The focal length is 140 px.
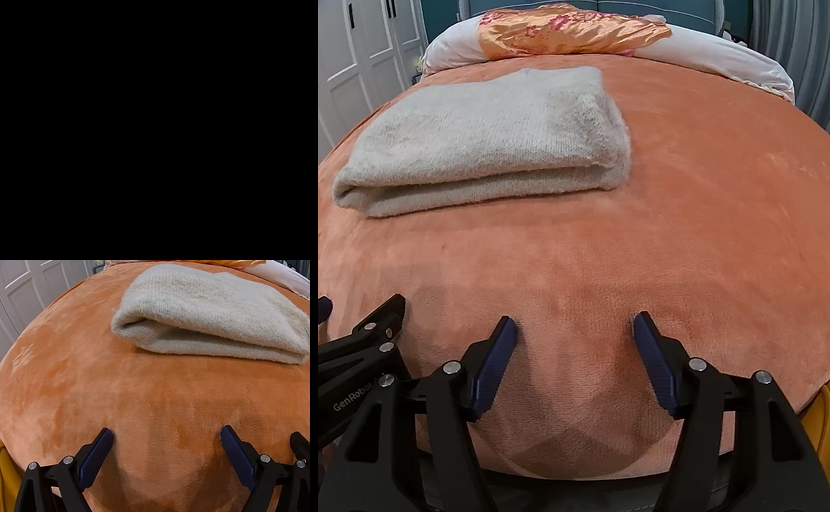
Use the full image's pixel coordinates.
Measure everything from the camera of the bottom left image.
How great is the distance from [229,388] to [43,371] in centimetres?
22.0

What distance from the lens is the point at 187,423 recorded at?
103 millimetres

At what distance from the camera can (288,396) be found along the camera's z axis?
10.2 cm

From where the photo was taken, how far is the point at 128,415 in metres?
0.111

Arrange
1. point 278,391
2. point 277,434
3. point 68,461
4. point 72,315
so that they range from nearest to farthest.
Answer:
1. point 68,461
2. point 277,434
3. point 278,391
4. point 72,315

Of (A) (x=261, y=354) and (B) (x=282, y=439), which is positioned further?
(A) (x=261, y=354)

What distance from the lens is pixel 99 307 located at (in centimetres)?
24.8

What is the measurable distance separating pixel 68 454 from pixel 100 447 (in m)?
0.043

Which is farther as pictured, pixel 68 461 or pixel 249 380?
pixel 249 380

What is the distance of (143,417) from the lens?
10.9 cm

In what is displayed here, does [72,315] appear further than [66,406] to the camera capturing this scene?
Yes

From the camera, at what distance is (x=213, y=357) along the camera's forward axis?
0.453 feet

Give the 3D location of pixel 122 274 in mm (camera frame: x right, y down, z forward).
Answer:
(-142, -446, 447)

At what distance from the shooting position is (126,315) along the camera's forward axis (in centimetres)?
10.6

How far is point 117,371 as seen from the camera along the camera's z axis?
0.455 feet

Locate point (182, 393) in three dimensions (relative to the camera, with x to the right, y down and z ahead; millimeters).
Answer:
(22, 6, 118)

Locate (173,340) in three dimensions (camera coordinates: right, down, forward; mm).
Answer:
(18, -44, 134)

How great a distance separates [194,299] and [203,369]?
0.069 metres

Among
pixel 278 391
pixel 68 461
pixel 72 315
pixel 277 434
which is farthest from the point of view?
pixel 72 315

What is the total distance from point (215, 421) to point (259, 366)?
87mm

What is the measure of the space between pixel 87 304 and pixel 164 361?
0.275 meters

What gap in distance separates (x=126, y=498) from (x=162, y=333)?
0.139 metres

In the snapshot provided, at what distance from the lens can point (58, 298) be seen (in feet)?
1.254
